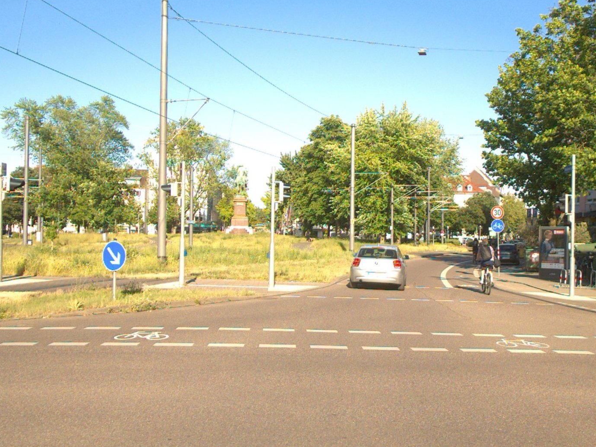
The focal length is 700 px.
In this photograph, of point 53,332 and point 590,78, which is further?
point 590,78

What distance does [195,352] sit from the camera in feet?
29.4

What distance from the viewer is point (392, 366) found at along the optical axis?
26.9 ft

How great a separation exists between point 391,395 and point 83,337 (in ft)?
18.2

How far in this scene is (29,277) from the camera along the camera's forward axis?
2332 cm

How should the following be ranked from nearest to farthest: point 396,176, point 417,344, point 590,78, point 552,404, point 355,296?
point 552,404 < point 417,344 < point 355,296 < point 590,78 < point 396,176

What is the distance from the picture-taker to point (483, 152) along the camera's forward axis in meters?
42.5

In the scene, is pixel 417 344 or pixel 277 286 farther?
pixel 277 286

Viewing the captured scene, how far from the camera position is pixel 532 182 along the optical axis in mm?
38925

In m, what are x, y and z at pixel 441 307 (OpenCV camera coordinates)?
(3.38, 1.89, 16.28)

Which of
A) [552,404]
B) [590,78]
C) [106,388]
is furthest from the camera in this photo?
[590,78]

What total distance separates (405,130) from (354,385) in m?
73.9

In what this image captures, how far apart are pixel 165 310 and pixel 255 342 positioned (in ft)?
17.6

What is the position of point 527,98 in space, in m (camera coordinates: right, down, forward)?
(12.84, -6.66, 38.35)

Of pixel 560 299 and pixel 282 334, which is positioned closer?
pixel 282 334

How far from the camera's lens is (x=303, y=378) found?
735cm

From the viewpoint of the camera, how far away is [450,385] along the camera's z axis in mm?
7128

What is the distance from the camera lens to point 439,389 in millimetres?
6855

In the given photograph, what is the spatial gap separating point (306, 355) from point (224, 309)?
6.03 m

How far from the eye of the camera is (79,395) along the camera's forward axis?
6.49 metres

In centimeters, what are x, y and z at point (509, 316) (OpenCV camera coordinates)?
(451, 190, 1463)

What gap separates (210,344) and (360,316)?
4799 millimetres

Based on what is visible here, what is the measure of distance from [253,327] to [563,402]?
6.19 metres
